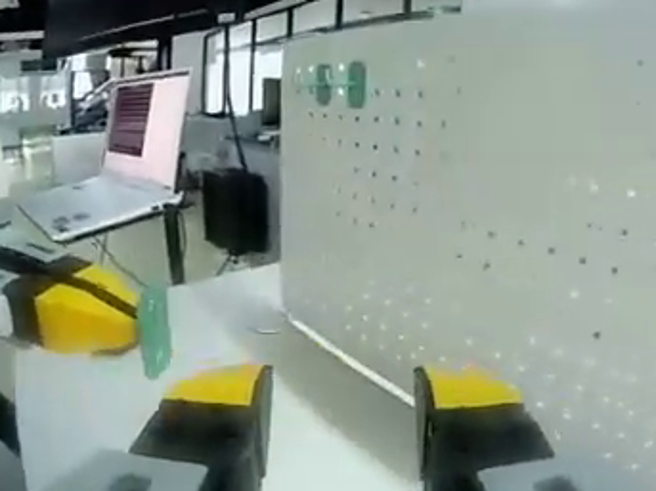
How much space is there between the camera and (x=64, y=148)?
3.279 metres

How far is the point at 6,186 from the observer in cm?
18.6

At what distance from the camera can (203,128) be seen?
4.695 metres

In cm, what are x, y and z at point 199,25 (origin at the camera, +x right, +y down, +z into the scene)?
(-20.7, -33.9, 54.6)

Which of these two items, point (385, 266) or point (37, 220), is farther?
point (37, 220)

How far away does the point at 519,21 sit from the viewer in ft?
0.740

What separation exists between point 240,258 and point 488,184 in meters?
2.544

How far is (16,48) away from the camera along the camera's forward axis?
152.99 inches

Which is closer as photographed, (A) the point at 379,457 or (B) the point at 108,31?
(A) the point at 379,457

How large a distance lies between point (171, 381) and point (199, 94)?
5686 millimetres

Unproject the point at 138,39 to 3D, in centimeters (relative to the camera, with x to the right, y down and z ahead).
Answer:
(-35.5, -36.5, 61.4)

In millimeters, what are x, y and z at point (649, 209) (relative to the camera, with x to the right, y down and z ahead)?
(197, -13, 191)

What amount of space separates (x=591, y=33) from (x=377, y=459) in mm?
374

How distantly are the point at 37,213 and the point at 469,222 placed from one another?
73.5 cm

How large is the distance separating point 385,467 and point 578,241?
0.801 feet

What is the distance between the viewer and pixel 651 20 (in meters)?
0.155

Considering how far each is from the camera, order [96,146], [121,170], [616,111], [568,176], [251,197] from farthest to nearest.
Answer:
1. [96,146]
2. [251,197]
3. [121,170]
4. [568,176]
5. [616,111]

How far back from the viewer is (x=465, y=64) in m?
0.270

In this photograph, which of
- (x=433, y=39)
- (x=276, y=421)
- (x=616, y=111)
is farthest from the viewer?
(x=276, y=421)

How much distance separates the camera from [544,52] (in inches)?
8.66

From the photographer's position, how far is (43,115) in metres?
4.268

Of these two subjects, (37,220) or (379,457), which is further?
(37,220)

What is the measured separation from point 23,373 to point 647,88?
640 mm
